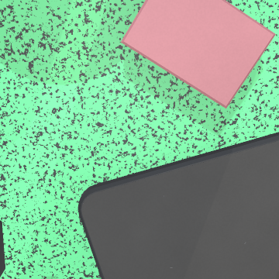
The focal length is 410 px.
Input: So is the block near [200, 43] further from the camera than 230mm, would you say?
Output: nope
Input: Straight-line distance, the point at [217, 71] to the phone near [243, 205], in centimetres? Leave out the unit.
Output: 6.8
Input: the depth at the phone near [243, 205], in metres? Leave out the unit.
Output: 0.193
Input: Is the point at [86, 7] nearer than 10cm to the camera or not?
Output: nope
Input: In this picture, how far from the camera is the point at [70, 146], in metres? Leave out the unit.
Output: 0.193
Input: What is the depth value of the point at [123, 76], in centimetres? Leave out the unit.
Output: 18.7
